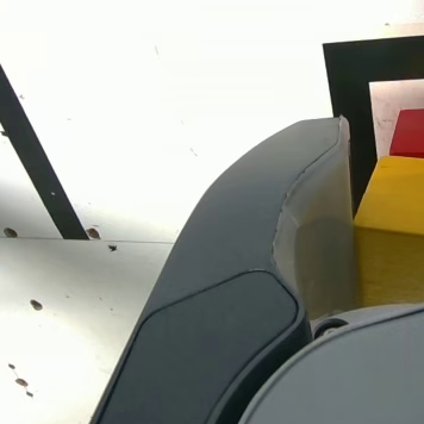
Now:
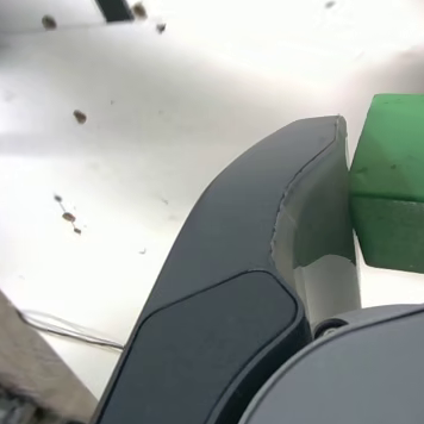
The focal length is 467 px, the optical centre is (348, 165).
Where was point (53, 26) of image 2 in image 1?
[14, 236]
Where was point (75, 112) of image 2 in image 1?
[32, 301]
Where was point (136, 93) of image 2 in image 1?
[89, 292]
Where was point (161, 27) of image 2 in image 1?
[112, 247]
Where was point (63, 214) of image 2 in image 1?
[16, 380]
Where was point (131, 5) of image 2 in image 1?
[86, 228]
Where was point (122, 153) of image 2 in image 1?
[75, 335]
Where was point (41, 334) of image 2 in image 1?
out of view
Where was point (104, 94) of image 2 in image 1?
[59, 290]
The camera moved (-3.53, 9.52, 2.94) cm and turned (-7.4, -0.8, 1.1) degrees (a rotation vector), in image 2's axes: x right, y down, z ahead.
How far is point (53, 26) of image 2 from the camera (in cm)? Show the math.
Same point in image 1: (14, 236)
Lens distortion: too large to triangulate
Estimated depth ~ 28.0 cm
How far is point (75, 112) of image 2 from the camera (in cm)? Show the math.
Same point in image 1: (32, 301)
Lens distortion: too large to triangulate
Estimated depth ~ 31.8 cm
